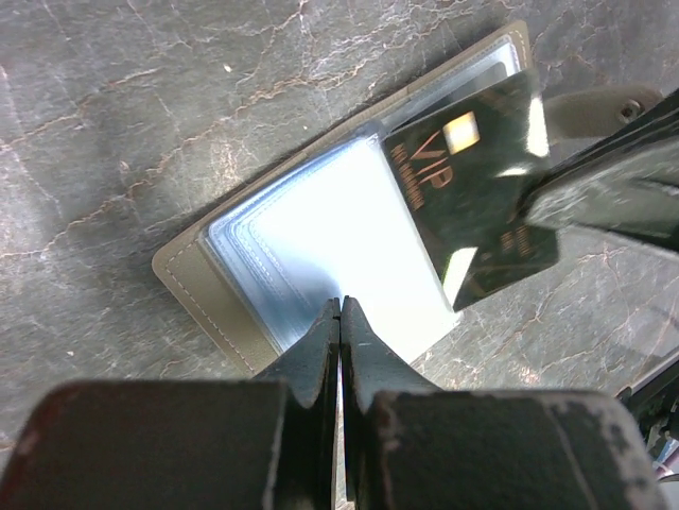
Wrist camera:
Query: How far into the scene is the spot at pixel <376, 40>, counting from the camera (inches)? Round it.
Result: Its depth is about 5 in.
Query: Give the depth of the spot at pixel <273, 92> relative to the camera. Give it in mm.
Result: It's 126 mm away.
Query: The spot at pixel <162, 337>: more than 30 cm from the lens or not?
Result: no
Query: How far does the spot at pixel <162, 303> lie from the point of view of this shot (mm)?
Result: That's 126 mm.
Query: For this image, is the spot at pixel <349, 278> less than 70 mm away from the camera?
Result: no
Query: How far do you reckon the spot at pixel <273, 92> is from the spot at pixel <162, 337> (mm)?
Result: approx 83 mm
